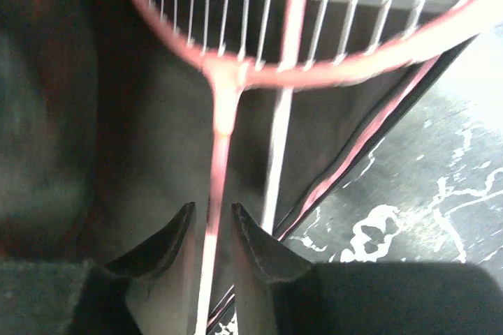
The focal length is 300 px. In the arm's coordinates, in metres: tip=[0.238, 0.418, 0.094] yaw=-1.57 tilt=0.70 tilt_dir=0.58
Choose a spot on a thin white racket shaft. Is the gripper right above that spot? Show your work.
Thin white racket shaft: at (295, 38)
Going straight down, the gripper lands at: (257, 172)
Error right in the image: about 0.025 m
Error up in the image: about 0.083 m
Image right, in the arm's axes = (cos(yaw), sin(yaw)) = (cos(-1.57), sin(-1.57)) = (0.001, -1.000)
Image up, in the arm's axes = (-sin(yaw), cos(yaw)) = (1.000, 0.001)
Move = error right * image right + error up * image up = 0.025 * (0.001, -1.000) + 0.083 * (1.000, 0.001) = (0.083, -0.025) m
New position = tip + move = (0.238, 0.418) + (0.083, -0.025) = (0.321, 0.393) m
Distance to move = sqrt(0.083^2 + (-0.025)^2) = 0.087 m
Lined up (within 0.02 m)? 0.087 >= 0.02, so no
